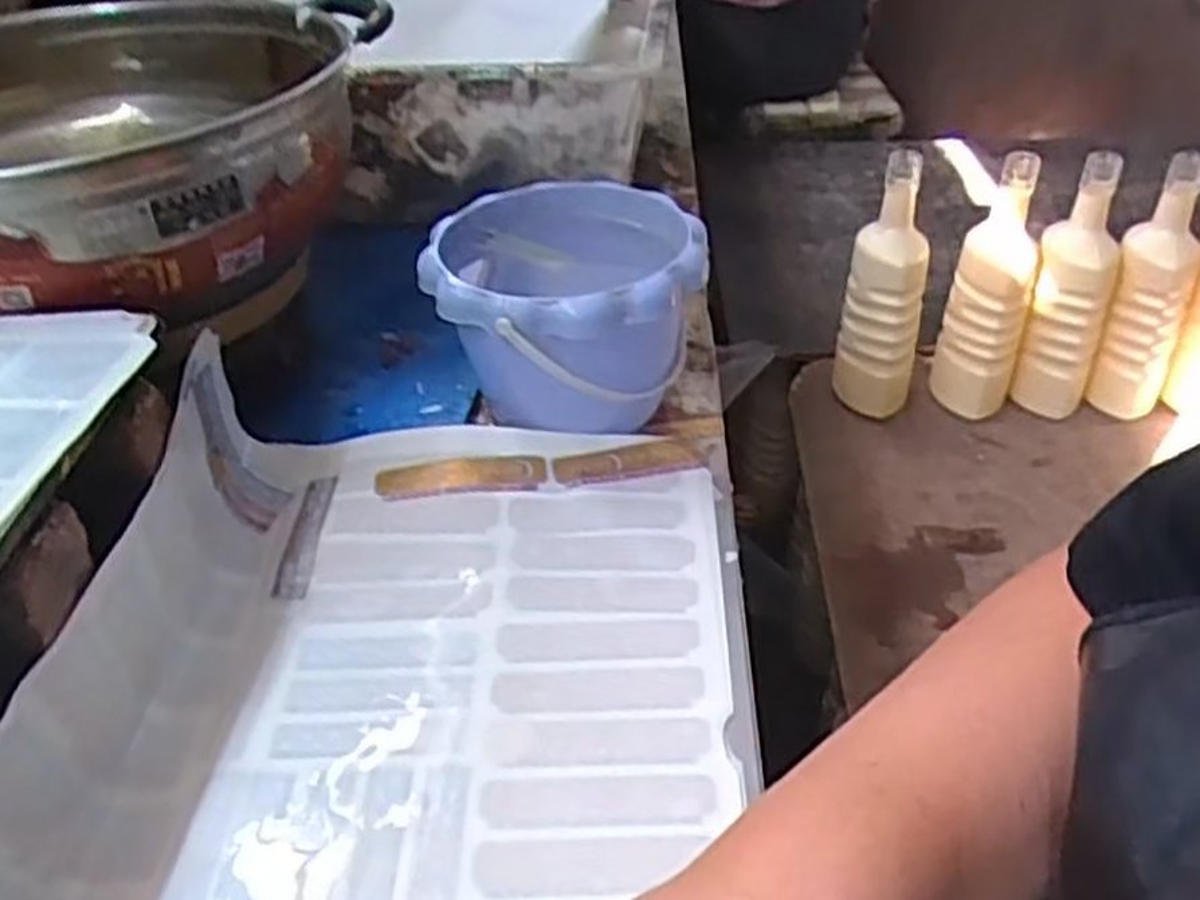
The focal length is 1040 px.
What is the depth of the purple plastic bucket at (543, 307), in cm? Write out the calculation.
Edges: (415, 274), (708, 274)
Physical size ≈ 16.7 cm
Size in the image = 708 − 415 = 293 px
Distance = focal length × physical size ÷ size in the image = 1040 × 16.7 ÷ 293 = 59.3 cm
